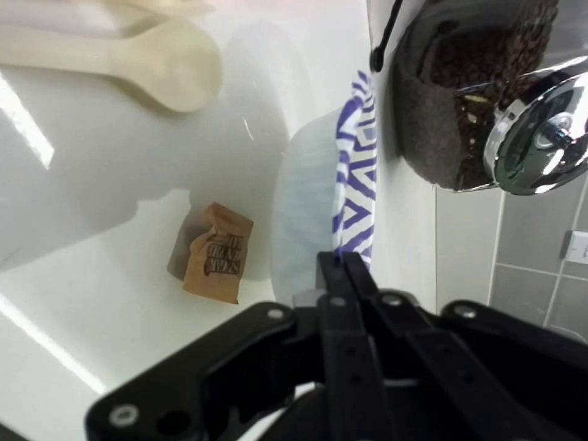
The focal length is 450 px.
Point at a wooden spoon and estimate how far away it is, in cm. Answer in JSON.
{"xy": [171, 65], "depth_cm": 18.2}
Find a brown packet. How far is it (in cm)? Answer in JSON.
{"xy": [220, 260], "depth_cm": 22.7}
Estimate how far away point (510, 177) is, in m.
0.442
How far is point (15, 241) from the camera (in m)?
0.147
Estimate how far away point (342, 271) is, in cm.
14.7
